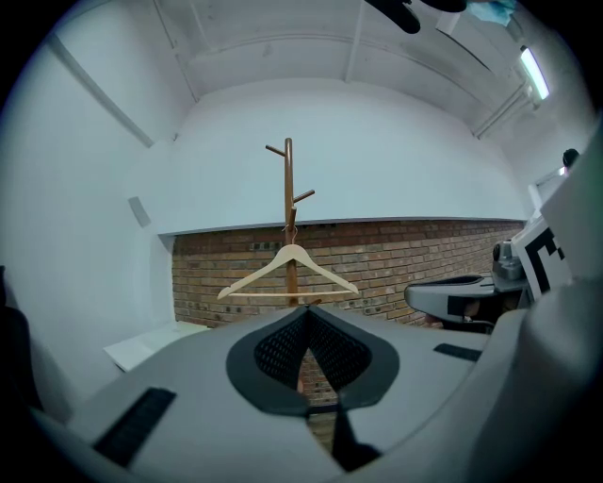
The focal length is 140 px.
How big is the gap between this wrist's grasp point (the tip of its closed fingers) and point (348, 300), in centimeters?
82.4

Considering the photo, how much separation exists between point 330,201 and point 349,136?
56.2cm

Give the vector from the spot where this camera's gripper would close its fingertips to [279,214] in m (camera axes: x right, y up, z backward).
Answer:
(-0.139, 0.193, -0.667)

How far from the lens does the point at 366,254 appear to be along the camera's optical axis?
86.8cm

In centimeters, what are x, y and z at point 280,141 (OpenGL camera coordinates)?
(-15.5, 67.0, -85.8)

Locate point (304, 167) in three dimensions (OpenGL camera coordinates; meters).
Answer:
(0.011, 0.449, -0.827)

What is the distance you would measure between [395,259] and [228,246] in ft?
3.679

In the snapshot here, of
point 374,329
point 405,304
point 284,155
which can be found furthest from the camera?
point 405,304

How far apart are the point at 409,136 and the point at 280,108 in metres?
1.108

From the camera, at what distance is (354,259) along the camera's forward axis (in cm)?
86.3

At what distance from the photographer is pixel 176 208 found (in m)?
0.785

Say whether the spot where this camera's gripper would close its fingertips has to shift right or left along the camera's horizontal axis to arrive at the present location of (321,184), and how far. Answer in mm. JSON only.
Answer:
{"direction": "right", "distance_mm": 103}

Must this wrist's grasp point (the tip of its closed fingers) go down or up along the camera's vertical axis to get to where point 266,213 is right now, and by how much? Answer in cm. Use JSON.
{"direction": "up", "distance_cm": 20.0}

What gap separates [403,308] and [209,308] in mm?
1319

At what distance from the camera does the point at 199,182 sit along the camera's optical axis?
2.661 feet

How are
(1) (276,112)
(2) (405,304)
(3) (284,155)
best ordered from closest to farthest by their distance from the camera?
(3) (284,155), (2) (405,304), (1) (276,112)

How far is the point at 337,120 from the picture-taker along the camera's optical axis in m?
0.895

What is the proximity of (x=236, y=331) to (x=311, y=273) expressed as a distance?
806 millimetres

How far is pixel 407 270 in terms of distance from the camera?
0.847m

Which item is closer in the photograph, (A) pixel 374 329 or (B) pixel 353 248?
(A) pixel 374 329

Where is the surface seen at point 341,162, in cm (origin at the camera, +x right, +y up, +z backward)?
(24.8, 49.5, -83.4)

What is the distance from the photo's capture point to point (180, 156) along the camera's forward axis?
33.41 inches

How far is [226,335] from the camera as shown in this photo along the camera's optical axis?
60 millimetres

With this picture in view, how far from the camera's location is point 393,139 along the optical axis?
874 millimetres

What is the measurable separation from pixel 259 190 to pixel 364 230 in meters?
0.708

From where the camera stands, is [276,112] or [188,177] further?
[276,112]

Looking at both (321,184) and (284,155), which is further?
(321,184)
